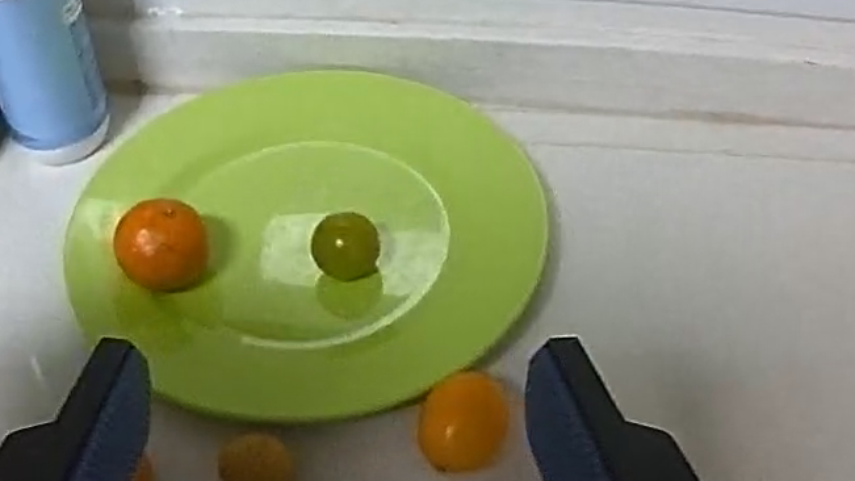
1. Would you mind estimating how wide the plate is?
217 millimeters.
